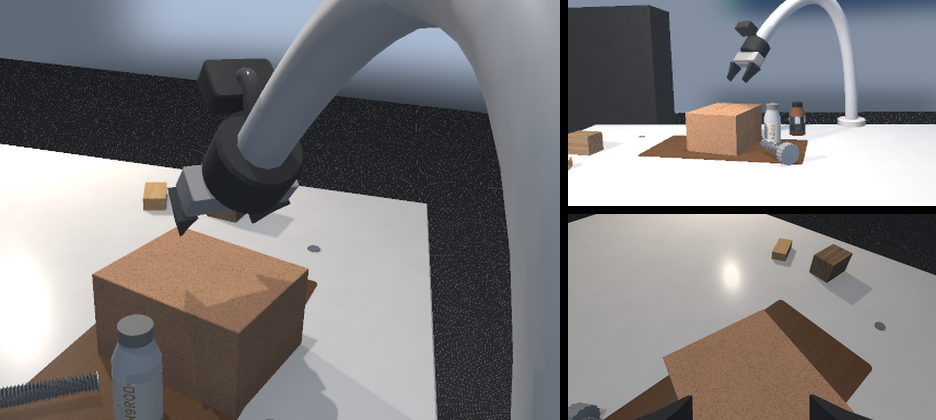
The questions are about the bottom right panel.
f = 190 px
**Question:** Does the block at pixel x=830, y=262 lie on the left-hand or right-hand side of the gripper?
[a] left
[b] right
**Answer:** b

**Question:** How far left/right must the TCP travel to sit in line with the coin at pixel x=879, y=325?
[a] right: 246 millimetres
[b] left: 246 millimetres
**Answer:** a

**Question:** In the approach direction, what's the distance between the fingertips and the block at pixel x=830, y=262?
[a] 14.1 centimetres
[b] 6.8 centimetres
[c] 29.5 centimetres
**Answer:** c

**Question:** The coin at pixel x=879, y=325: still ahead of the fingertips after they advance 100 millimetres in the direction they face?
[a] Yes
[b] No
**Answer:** a

